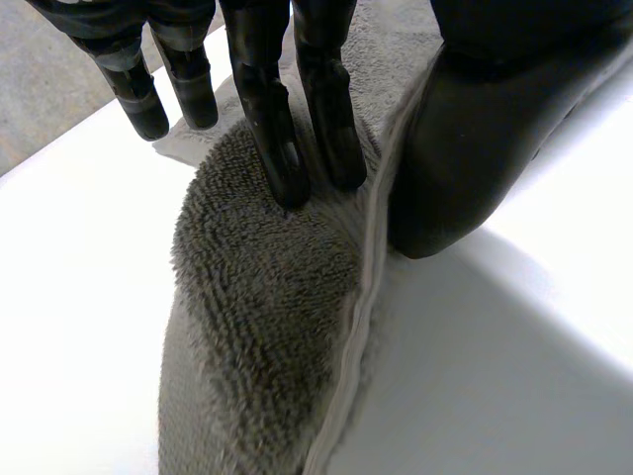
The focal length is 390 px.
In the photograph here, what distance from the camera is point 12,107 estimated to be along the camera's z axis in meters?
0.57

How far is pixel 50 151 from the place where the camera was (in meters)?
0.56

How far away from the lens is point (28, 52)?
0.55 m

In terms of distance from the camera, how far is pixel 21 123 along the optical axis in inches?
22.92

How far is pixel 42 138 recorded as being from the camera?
1.973 ft

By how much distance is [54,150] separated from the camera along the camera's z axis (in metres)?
0.56

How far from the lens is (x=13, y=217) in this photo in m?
0.45
